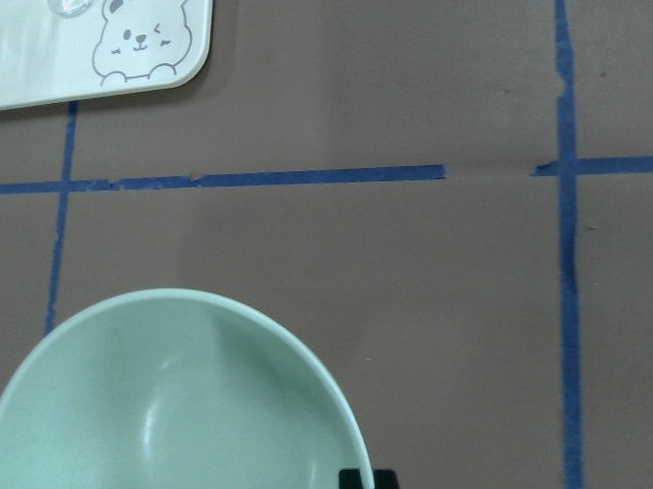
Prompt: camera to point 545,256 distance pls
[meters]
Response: 0.284

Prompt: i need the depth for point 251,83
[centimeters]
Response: 36.8

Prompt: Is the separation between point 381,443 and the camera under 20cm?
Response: No.

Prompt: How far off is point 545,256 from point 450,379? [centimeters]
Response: 9.5

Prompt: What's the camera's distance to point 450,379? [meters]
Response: 0.292

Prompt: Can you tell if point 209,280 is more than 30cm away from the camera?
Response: Yes.

